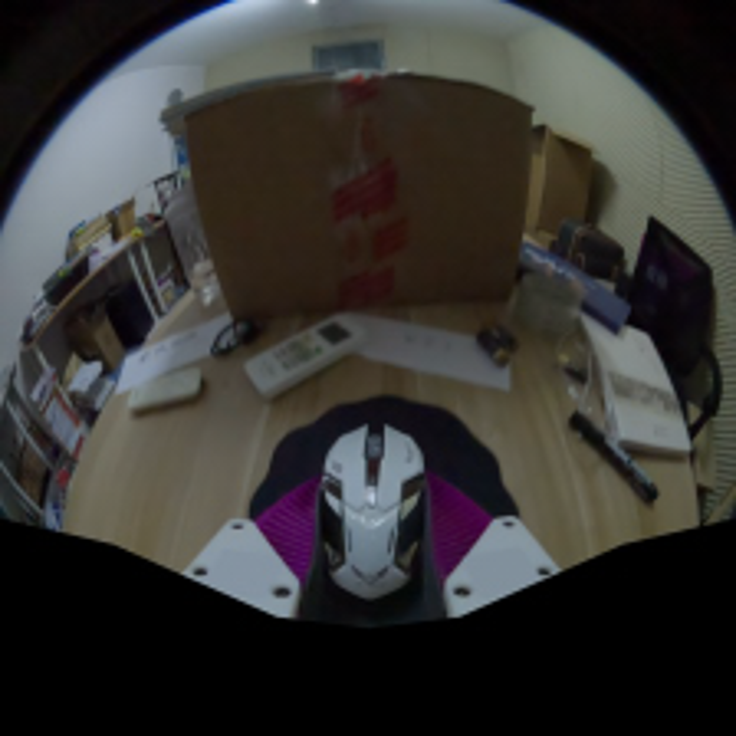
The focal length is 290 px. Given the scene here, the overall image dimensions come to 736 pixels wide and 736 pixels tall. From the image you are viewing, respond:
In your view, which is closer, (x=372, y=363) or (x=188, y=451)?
(x=188, y=451)

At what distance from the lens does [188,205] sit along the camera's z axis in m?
0.325

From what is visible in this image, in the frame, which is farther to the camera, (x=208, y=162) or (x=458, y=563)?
(x=208, y=162)

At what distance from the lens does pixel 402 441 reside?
139 mm

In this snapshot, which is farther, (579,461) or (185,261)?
(185,261)

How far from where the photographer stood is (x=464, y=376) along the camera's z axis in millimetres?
287

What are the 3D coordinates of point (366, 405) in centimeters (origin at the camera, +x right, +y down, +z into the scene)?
(-0.2, 3.5, 26.3)

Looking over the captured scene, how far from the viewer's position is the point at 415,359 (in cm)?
30.9

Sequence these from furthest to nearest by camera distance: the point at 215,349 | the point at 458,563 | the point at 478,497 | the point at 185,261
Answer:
the point at 185,261, the point at 215,349, the point at 478,497, the point at 458,563

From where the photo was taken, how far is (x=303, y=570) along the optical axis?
0.071m

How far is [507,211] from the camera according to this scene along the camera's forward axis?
11.59 inches

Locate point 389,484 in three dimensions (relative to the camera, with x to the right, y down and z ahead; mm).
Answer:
(9, 51, 118)

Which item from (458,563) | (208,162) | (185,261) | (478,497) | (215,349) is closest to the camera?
(458,563)

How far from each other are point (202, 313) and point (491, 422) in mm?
449

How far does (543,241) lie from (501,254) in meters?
1.753

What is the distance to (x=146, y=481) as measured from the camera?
20.1 cm

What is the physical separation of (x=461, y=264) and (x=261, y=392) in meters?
0.289

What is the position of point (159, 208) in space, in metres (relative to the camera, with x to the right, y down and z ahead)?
(-2.136, -1.619, 1.959)

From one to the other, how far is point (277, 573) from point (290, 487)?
0.482ft

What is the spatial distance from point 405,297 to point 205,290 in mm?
346

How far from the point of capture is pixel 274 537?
0.287ft

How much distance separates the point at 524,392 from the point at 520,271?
0.884 ft

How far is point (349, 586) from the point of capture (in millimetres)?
102
